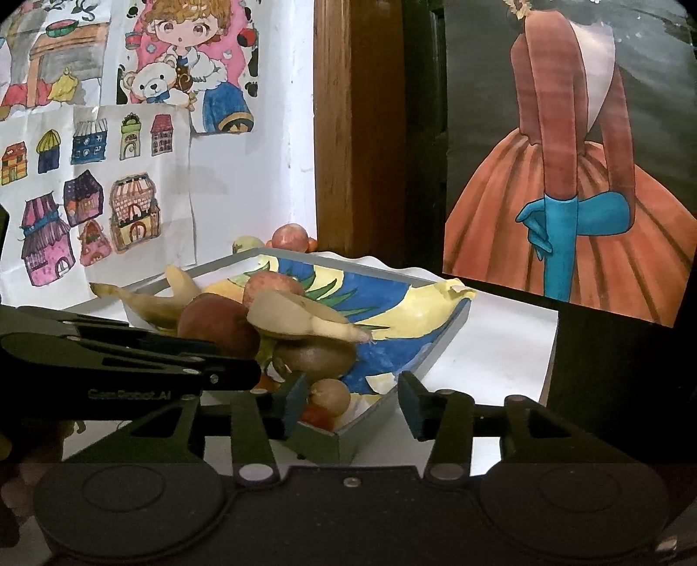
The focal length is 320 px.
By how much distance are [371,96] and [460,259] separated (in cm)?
40.0

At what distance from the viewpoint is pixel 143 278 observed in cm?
40.3

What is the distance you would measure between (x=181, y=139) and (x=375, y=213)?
0.385m

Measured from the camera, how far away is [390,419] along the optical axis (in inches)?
8.46

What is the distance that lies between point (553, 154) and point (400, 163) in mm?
329

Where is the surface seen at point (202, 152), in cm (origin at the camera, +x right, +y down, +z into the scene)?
(-23.5, -23.3, 43.5)

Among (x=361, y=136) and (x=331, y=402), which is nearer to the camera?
(x=331, y=402)

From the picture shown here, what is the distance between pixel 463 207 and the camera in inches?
25.73

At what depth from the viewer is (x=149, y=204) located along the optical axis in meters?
0.384

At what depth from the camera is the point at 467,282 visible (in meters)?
0.717

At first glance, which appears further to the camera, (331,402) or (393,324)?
(393,324)

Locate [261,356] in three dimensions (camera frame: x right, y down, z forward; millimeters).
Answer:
(-70, 43, 244)

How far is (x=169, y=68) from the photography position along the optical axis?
332 mm

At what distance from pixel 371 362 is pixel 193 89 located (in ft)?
1.543

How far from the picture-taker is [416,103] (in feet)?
1.997

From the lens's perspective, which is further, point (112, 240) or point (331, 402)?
point (112, 240)

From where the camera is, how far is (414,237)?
744 millimetres

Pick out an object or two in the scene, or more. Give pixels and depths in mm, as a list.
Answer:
- wall [255,178]: 538 mm
- small brown fruit [331,396]: 208 mm
- white tabletop [491,348]: 300 mm
